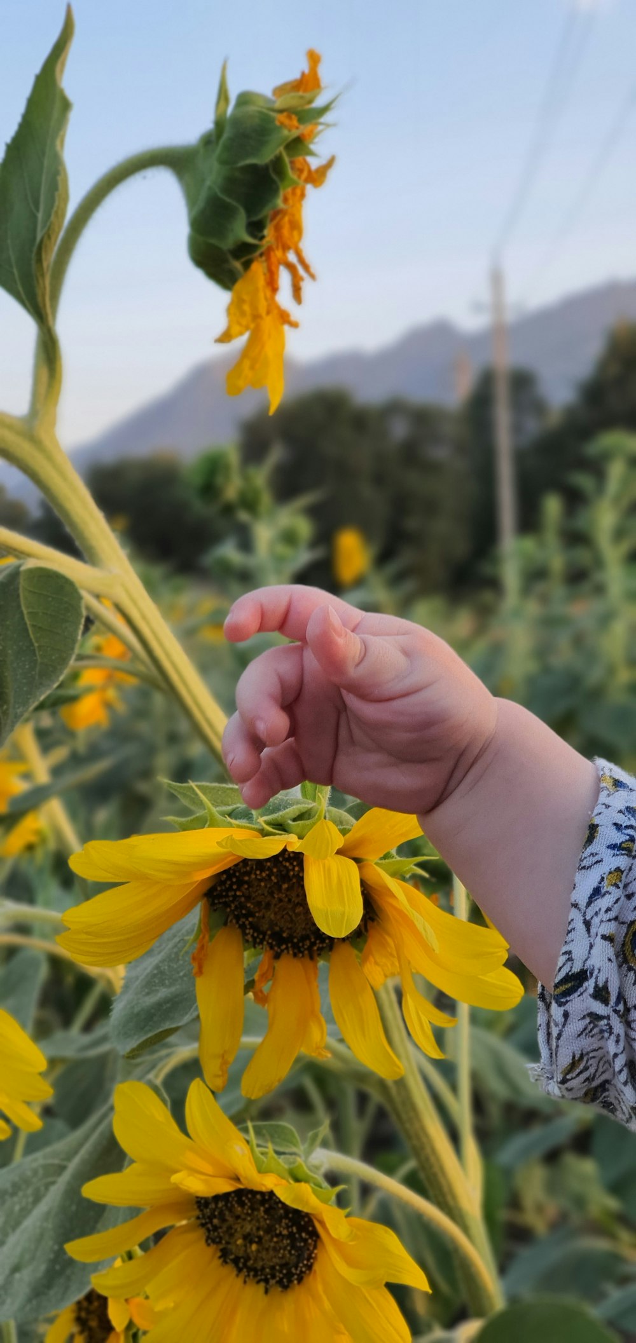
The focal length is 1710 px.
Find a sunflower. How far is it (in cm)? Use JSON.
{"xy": [288, 936], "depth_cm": 52.7}
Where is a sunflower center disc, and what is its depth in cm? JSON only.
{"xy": [260, 1236], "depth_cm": 52.8}
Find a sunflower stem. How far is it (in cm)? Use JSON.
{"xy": [437, 1157], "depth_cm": 63.6}
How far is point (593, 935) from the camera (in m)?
0.575
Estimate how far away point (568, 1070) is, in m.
0.582
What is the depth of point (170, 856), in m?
0.476
